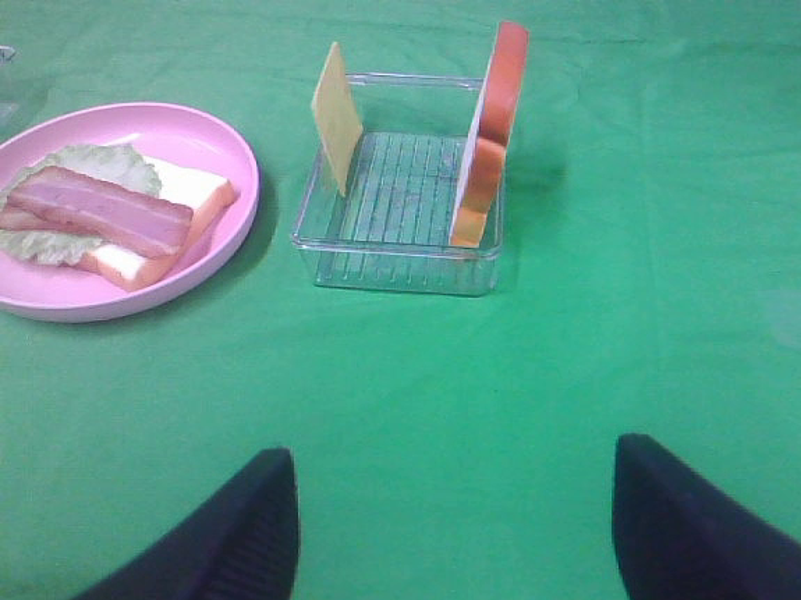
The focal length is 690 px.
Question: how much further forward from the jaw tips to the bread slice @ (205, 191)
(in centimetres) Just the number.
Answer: 39.4

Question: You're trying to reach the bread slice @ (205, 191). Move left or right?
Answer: left

